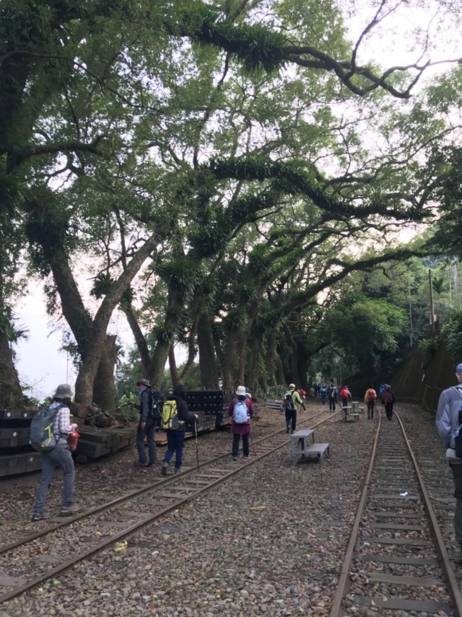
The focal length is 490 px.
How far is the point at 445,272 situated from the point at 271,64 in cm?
4308

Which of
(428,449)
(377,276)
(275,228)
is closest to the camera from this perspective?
(428,449)

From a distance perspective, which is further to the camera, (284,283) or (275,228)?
(284,283)

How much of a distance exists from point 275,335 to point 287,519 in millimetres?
26919

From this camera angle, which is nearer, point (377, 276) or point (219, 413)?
point (219, 413)

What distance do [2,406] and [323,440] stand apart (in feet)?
28.5

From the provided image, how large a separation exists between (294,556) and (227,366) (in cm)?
1677

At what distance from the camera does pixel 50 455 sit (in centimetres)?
650

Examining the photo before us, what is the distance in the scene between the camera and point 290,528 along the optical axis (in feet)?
19.8

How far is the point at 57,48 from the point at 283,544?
9102 millimetres

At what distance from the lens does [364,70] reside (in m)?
14.0

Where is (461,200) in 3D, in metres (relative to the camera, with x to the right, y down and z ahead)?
(5.81, -2.70, 12.45)

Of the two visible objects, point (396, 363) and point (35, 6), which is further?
point (396, 363)

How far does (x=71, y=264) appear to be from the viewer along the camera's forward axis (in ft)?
47.8

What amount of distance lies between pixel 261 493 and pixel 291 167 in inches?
497

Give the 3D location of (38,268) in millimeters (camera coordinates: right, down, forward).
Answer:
(-5485, -1138, 14070)

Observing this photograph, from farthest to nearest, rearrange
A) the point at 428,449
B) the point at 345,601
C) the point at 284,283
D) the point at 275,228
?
the point at 284,283, the point at 275,228, the point at 428,449, the point at 345,601

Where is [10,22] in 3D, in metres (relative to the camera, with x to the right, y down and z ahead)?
(-3.77, -4.88, 8.46)

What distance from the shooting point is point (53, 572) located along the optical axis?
4.53m

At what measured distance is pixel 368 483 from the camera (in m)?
8.39

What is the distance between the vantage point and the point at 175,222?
1293cm

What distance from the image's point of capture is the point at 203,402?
16.3 metres

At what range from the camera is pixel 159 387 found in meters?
15.8
